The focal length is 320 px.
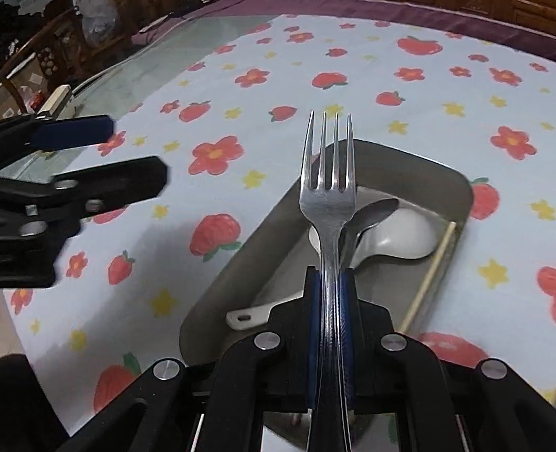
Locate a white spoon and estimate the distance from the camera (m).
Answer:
(399, 235), 0.221 m

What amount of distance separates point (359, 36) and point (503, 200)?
0.424m

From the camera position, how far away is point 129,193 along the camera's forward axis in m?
0.121

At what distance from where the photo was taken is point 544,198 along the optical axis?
0.750 ft

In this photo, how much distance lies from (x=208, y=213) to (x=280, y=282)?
11.0 centimetres

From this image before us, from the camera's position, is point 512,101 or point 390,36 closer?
point 512,101

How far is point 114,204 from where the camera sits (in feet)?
0.382

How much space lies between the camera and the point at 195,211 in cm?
31.6

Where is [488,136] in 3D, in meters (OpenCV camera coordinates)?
(0.230, -0.096, 0.291)

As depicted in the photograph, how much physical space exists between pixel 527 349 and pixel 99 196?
0.264 metres

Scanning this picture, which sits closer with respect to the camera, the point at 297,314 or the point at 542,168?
the point at 297,314

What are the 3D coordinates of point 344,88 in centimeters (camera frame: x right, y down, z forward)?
(8.6, -18.3, 39.8)

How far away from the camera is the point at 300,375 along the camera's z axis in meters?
0.073

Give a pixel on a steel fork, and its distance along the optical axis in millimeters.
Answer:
(328, 212), 149 millimeters

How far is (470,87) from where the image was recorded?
352mm

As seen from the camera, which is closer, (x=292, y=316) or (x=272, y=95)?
(x=292, y=316)

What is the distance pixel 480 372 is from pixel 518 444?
2.3 cm

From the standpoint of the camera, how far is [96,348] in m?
0.244

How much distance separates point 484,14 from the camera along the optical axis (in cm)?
78.4

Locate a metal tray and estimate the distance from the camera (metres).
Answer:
(236, 280), 0.214 metres
